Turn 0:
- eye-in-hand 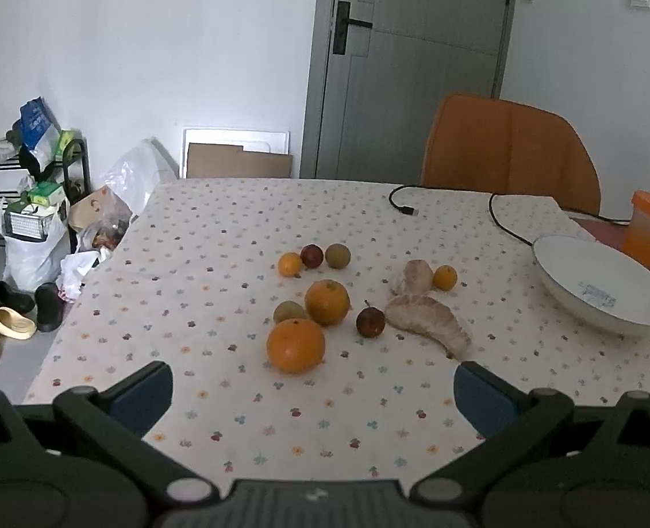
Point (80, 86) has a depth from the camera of 159.3 centimeters.
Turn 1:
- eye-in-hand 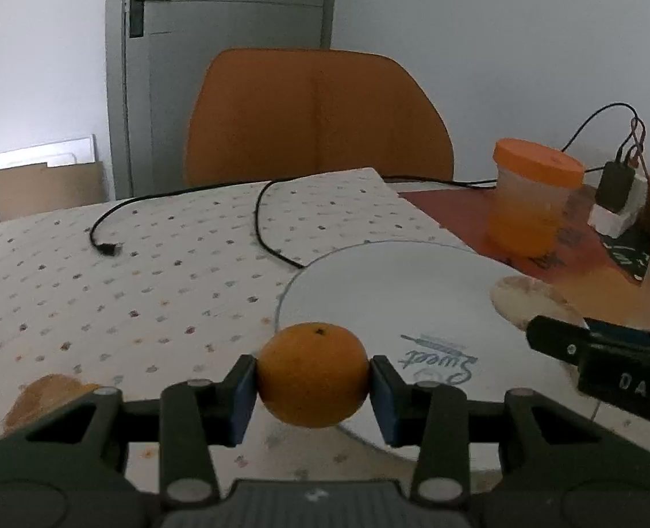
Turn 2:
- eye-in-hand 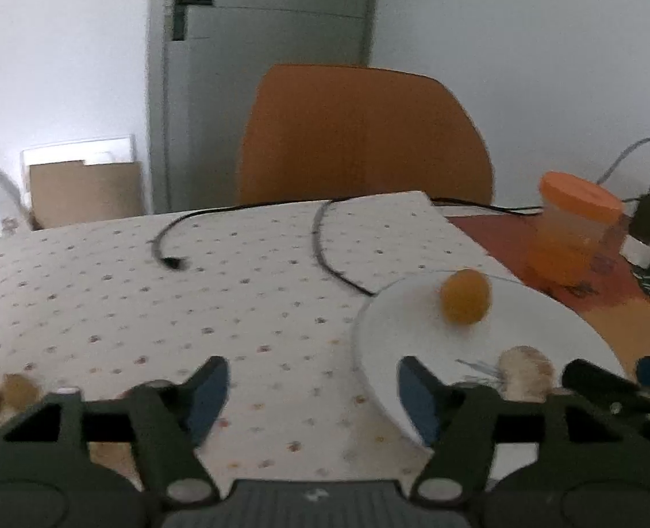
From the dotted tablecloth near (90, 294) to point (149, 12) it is 138.8 centimeters.
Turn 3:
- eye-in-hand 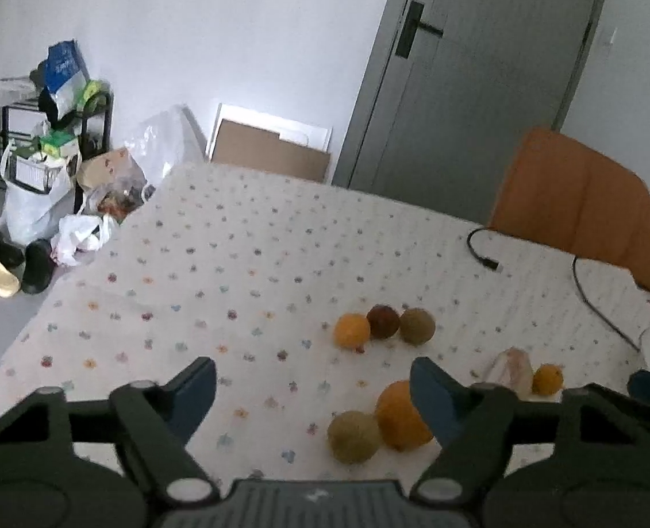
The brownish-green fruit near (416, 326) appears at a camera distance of 31.0 centimeters.
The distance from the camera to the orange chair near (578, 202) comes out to 77.5 centimeters.
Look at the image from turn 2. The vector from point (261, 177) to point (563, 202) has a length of 42.6 centimeters.
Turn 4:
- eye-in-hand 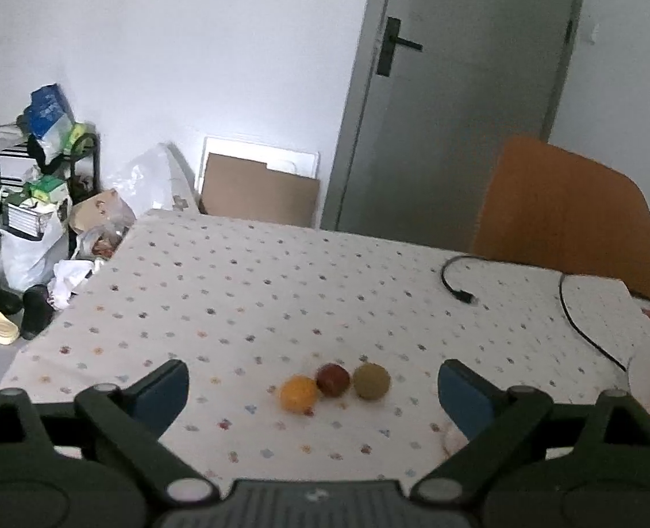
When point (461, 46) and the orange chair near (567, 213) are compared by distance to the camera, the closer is the orange chair near (567, 213).
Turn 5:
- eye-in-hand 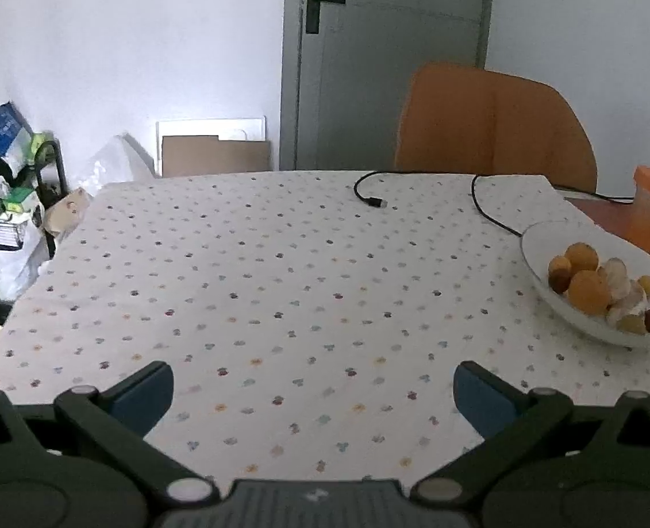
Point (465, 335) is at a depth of 33.9 centimeters.
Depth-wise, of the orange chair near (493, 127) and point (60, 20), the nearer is the orange chair near (493, 127).
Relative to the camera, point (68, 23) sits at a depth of 135.2 centimeters.
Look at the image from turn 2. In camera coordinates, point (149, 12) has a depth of 126.7 centimeters.
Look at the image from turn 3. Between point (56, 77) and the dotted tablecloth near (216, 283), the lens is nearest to the dotted tablecloth near (216, 283).
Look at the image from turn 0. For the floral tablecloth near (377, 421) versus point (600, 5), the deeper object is point (600, 5).
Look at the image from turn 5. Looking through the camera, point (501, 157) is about 86.6 centimeters away.
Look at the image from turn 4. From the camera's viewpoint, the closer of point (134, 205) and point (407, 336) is point (407, 336).
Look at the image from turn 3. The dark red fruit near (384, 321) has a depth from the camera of 30.2 centimeters.
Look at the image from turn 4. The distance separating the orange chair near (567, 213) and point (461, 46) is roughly 106.1 centimeters.
